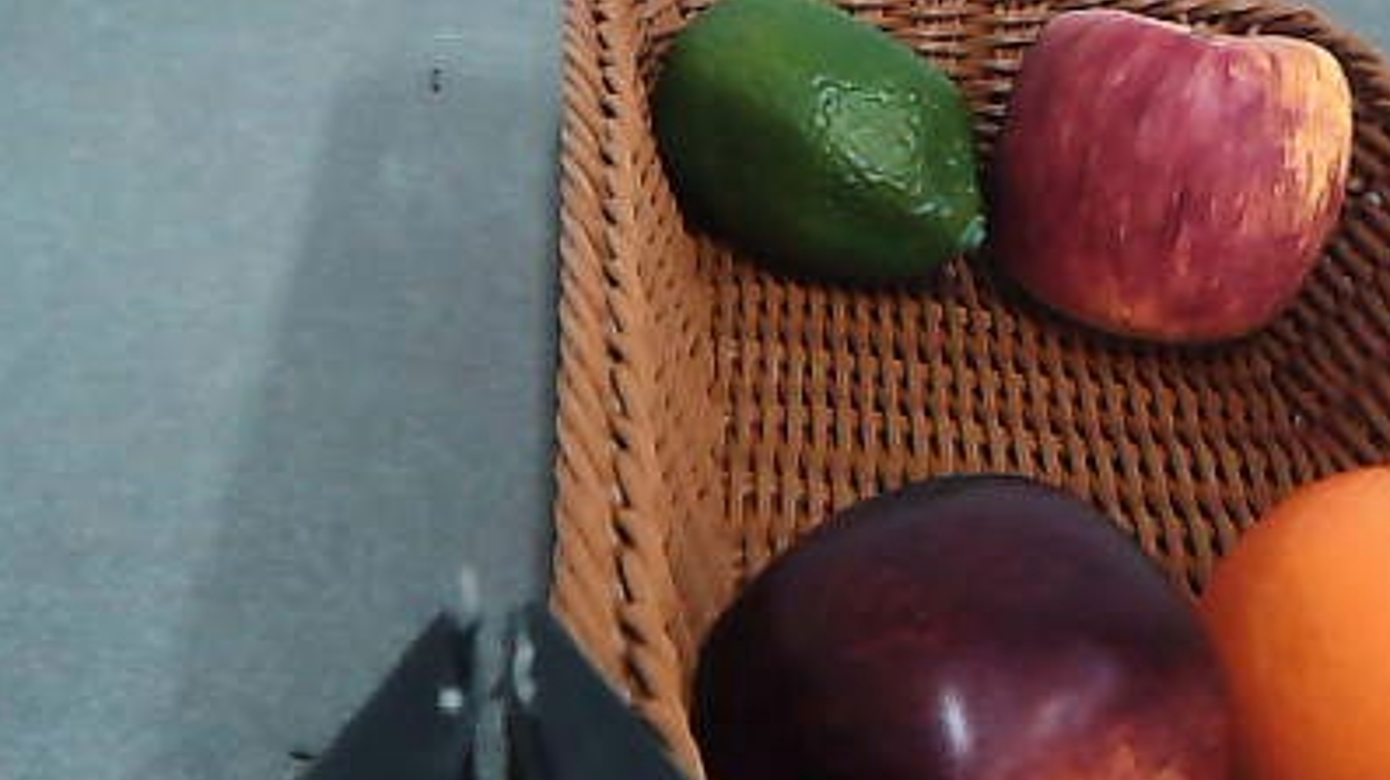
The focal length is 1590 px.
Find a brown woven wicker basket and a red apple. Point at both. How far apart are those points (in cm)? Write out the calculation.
Brown woven wicker basket: pixel (737, 400), depth ≈ 33.2 cm
Red apple: pixel (1174, 162), depth ≈ 32.3 cm
Offset in the image plane ≈ 10.0 cm
Depth offset = 33.2 − 32.3 = 0.9 cm
Straight-line distance = √(offset in the image plane² + depth offset²) = √(10.0² + 0.9²) = 10.0 cm
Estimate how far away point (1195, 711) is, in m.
0.20
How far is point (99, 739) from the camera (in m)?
0.26
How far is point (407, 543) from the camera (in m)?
0.30
